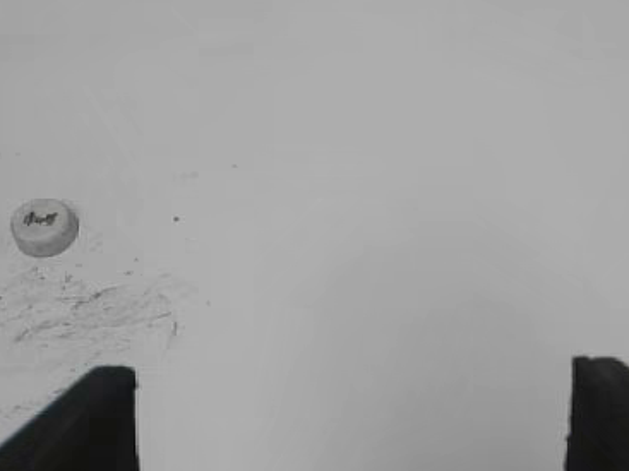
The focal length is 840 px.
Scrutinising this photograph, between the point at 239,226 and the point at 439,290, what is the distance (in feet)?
0.356

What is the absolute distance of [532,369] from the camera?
380 mm

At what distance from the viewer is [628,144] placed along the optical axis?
46.0 cm

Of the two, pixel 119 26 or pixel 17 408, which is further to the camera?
pixel 119 26

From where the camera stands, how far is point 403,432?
36.4 cm

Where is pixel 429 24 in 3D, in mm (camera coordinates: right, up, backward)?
(72, 132, -525)

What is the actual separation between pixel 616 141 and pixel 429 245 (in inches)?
5.13

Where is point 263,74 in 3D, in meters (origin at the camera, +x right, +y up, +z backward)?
(-0.030, 0.095, -0.503)

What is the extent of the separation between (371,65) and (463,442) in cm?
24.2

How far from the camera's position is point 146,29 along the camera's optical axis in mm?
529

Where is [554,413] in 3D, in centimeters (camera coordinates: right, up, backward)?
(10.6, -7.9, -36.7)

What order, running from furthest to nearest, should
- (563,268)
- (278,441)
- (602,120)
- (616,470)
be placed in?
(602,120) > (563,268) > (278,441) > (616,470)

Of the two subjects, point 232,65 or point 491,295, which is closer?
point 491,295

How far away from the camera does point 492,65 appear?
50.2cm

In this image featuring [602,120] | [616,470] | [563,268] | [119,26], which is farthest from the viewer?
[119,26]

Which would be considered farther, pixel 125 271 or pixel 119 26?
pixel 119 26

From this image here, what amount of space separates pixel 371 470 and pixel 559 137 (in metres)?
0.221

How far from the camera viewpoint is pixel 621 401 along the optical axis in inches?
3.95

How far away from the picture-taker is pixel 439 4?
0.538 m

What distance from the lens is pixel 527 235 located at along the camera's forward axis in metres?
0.425

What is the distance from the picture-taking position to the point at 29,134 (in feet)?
1.572

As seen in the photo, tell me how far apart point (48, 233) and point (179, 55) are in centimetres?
14.9

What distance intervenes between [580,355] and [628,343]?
0.024 meters
